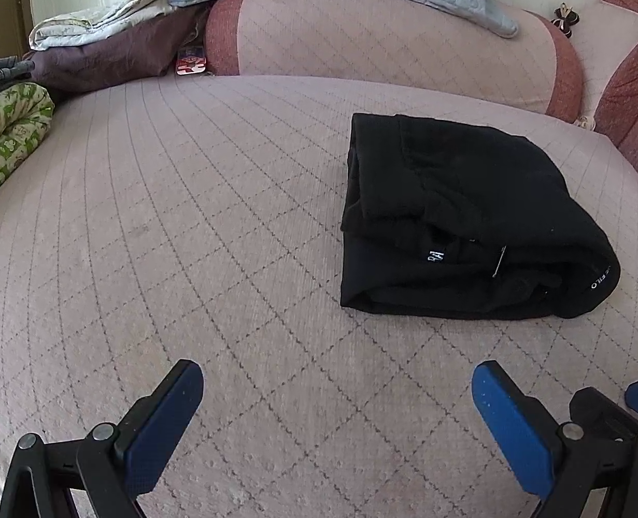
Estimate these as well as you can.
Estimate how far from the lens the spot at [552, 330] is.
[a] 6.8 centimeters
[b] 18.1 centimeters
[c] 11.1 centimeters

b

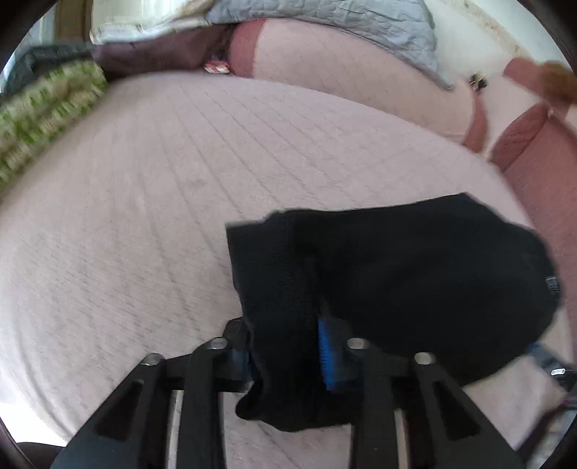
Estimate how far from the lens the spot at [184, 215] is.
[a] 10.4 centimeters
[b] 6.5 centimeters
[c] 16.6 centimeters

c

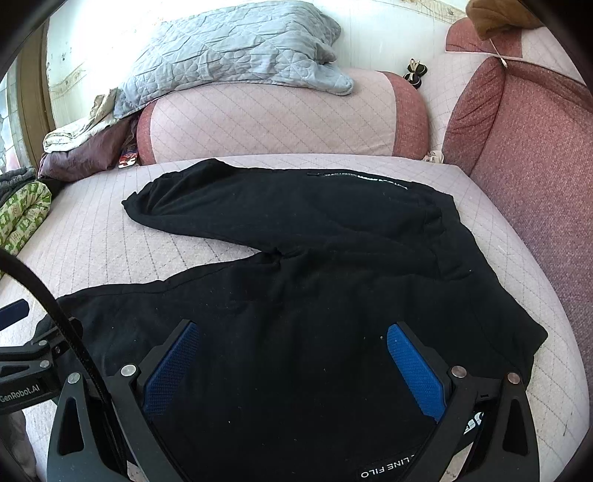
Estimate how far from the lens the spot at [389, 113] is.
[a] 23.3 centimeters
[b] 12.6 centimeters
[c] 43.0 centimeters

c

